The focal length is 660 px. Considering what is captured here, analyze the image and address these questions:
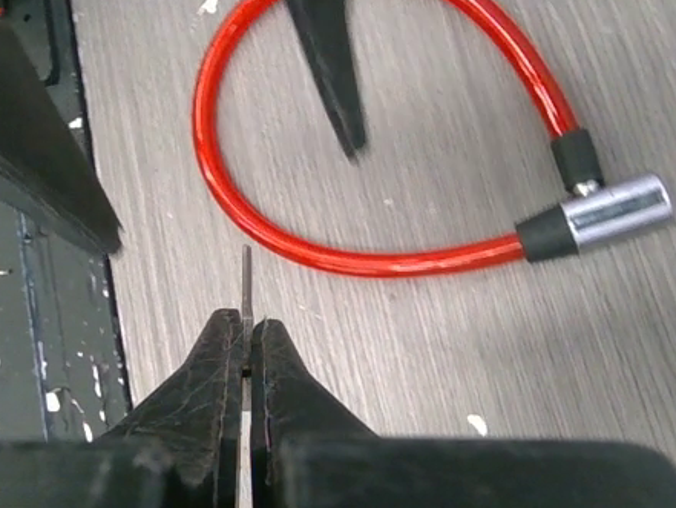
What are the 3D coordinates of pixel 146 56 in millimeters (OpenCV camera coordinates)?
(-120, -124, 403)

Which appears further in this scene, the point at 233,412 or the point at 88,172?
the point at 88,172

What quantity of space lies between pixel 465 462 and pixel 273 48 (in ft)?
1.202

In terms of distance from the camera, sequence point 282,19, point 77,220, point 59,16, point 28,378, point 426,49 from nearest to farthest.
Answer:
point 77,220 < point 426,49 < point 282,19 < point 28,378 < point 59,16

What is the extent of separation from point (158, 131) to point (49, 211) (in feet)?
0.890

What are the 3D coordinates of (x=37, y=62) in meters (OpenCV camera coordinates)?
(-0.200, -0.128, 0.421)

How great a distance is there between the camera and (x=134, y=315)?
0.386m

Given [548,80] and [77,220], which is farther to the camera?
[548,80]

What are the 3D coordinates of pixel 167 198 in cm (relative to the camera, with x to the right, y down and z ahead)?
(-10.2, -3.3, 38.7)

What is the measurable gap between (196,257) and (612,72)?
0.231 meters

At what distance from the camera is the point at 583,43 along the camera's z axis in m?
0.325

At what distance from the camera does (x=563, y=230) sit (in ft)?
0.972

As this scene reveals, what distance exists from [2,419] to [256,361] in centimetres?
36.6

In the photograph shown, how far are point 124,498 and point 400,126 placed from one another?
12.88 inches

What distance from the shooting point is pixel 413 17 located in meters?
0.352

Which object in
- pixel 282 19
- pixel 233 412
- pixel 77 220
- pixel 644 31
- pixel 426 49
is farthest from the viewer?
pixel 282 19

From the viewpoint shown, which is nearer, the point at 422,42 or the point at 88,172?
the point at 88,172

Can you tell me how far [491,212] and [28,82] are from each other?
9.21 inches

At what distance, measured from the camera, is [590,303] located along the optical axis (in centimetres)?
31.2

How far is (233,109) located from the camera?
14.95 inches

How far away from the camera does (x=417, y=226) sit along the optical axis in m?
0.340

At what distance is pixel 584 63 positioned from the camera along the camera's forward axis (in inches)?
12.74

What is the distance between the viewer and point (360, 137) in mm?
146
